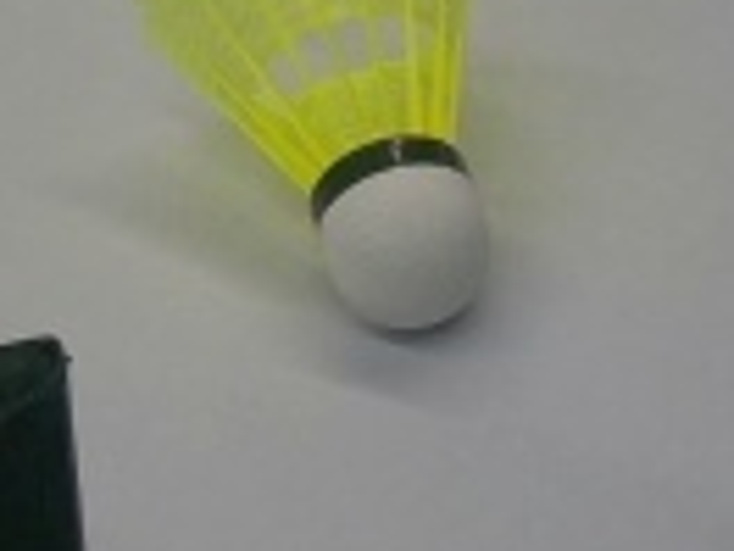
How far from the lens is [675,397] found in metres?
0.178

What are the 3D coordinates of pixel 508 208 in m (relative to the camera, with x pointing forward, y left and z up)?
(0.218, -0.026, 0.012)

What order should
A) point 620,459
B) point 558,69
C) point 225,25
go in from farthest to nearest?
point 558,69 > point 225,25 > point 620,459

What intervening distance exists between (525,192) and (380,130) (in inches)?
1.67

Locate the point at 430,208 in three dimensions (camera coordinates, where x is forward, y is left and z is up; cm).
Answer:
(18.2, -1.0, 1.0)

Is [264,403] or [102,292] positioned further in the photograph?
[102,292]

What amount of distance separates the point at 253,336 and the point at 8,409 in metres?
0.115

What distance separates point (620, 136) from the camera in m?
0.231

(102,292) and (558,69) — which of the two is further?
(558,69)

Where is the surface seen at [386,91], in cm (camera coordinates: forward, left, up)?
(19.3, -0.4, 2.9)

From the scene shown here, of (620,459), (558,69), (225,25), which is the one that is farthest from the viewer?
(558,69)

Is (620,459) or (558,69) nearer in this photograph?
(620,459)

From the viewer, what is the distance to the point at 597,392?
0.181m

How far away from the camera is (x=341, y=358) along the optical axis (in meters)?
0.192

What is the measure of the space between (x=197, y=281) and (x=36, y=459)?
12.5 cm

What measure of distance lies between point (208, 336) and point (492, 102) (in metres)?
0.081

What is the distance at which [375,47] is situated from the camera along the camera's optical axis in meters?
0.195

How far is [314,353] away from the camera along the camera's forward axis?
19.4 cm

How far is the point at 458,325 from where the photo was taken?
0.195 m

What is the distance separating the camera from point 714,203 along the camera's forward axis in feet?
0.697

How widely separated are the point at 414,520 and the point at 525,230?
6.6cm

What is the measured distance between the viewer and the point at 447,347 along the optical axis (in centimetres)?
19.2

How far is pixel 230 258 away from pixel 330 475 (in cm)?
5.5
